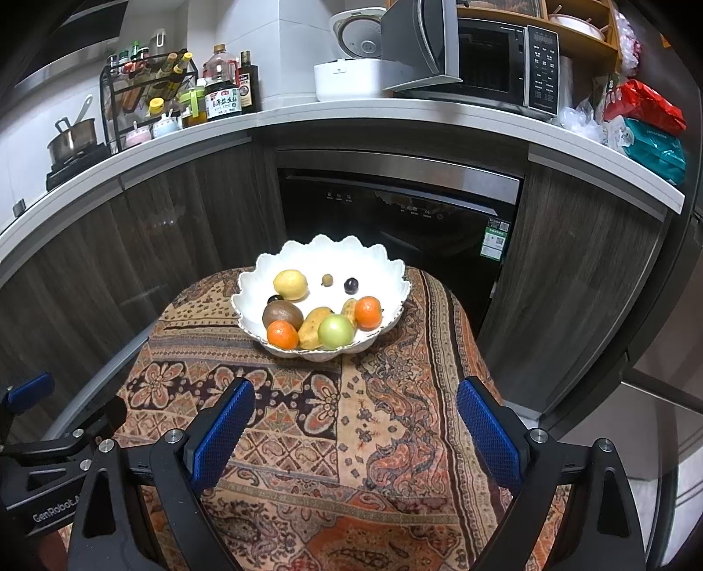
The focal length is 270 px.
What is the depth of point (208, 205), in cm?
56.4
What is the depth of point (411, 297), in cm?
48.5
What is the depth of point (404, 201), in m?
0.536
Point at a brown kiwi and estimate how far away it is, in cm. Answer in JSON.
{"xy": [281, 310], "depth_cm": 39.3}
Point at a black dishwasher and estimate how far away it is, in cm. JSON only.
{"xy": [450, 229], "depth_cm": 51.8}
